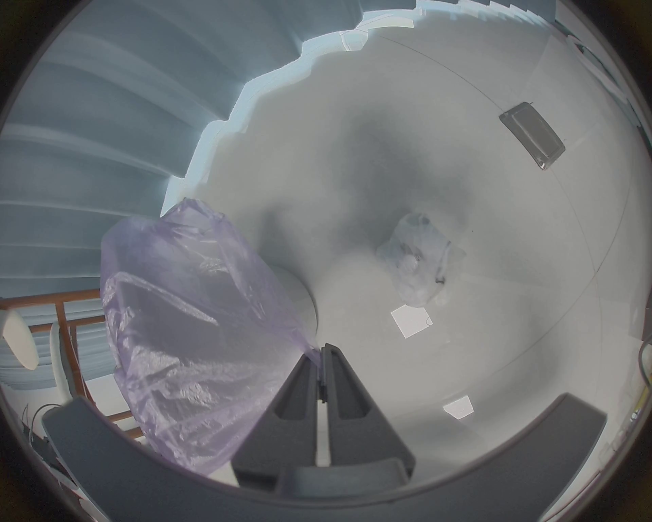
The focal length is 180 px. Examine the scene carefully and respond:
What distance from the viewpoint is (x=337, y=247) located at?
10.44 inches

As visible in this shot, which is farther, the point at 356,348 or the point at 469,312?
the point at 356,348

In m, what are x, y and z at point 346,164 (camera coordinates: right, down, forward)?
(0.033, -0.154, 0.260)

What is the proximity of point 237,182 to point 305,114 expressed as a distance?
19.9 cm

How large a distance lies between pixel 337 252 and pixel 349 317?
10.0cm

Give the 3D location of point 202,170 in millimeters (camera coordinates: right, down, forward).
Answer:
(-335, -245, 387)

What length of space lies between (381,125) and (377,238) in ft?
0.624

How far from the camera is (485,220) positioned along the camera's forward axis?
0.616 feet

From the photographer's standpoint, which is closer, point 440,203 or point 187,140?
point 440,203

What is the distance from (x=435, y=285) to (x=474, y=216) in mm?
132

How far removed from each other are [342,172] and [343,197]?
43 mm

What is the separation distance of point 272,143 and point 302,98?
0.124 metres

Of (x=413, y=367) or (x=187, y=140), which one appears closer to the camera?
(x=413, y=367)

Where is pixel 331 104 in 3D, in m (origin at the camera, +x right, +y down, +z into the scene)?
(0.011, -0.297, 0.268)

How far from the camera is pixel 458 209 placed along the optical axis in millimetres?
203

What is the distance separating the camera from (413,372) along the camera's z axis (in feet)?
0.717

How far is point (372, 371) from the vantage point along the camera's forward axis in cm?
24.1

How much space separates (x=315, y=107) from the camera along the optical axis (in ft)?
0.913

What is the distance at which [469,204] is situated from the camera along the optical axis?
0.197m

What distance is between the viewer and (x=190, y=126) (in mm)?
336

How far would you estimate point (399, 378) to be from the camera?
225 millimetres
